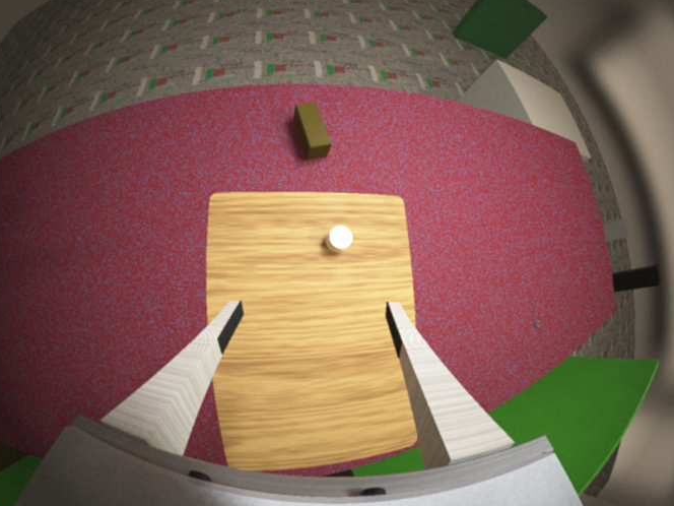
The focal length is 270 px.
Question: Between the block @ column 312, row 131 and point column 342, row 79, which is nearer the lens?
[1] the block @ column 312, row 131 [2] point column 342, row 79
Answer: [1] the block @ column 312, row 131

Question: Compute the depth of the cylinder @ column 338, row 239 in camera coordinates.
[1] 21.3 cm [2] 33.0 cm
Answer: [2] 33.0 cm

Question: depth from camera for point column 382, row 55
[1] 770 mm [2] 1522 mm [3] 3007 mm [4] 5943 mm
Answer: [2] 1522 mm

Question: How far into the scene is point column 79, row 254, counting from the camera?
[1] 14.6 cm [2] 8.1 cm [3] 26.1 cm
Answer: [3] 26.1 cm

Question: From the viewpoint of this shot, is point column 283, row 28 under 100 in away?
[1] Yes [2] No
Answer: [1] Yes

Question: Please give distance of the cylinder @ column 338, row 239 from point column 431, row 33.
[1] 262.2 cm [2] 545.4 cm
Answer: [1] 262.2 cm

